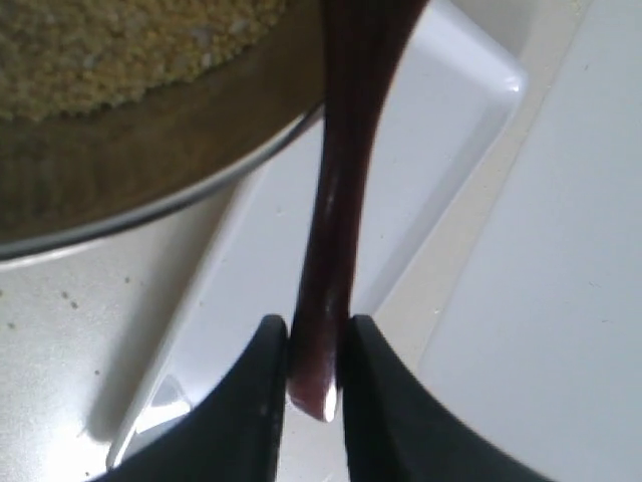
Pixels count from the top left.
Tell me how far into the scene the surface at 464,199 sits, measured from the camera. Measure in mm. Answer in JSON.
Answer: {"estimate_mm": 374}
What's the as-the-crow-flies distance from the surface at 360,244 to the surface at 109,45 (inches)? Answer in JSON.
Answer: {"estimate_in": 8.8}
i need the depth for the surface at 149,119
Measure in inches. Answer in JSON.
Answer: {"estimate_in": 3.2}
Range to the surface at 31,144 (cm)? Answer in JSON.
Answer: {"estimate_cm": 7.3}
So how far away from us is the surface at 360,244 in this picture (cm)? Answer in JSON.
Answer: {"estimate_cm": 29.0}
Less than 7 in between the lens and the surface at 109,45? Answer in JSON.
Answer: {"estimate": true}
